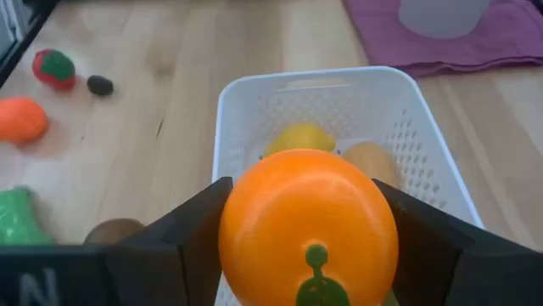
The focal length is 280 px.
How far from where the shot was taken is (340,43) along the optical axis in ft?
1.209

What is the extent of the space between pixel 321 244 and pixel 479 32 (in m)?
0.416

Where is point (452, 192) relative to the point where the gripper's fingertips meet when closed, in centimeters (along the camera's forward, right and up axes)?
(6.2, 10.3, -0.7)

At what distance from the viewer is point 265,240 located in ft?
0.228

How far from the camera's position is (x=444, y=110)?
30.0 cm

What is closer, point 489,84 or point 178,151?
point 178,151

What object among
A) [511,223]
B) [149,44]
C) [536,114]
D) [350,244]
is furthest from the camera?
[149,44]

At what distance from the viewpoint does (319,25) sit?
1.288ft

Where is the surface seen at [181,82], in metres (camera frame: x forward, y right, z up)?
(0.347, -0.112, 0.086)

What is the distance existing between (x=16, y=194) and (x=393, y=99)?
347mm

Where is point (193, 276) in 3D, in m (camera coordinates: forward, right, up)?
(0.069, -0.020, -0.032)

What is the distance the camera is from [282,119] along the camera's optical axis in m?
0.252

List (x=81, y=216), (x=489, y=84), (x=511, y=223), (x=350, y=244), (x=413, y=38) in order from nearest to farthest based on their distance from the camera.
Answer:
1. (x=350, y=244)
2. (x=511, y=223)
3. (x=81, y=216)
4. (x=489, y=84)
5. (x=413, y=38)

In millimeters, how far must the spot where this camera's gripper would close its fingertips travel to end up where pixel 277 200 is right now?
39

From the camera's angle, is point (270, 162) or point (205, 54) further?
point (205, 54)

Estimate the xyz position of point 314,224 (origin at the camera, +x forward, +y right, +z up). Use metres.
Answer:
(0.069, 0.011, -0.019)

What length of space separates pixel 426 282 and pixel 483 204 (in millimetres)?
231

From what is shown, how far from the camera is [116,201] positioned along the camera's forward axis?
26.6cm

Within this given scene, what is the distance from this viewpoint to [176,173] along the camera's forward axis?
10.95 inches

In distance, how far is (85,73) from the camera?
36.7 centimetres

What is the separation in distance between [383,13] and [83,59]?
42.9 cm

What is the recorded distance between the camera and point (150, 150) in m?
0.296

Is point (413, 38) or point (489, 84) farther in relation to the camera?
point (413, 38)

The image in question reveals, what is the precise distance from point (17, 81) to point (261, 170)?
0.457m

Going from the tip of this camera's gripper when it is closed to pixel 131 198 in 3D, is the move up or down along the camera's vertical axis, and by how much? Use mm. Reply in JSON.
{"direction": "down", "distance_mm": 28}

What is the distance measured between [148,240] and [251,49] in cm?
34.9

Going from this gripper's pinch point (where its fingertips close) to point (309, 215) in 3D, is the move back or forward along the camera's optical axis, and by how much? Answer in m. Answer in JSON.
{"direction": "back", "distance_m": 0.039}
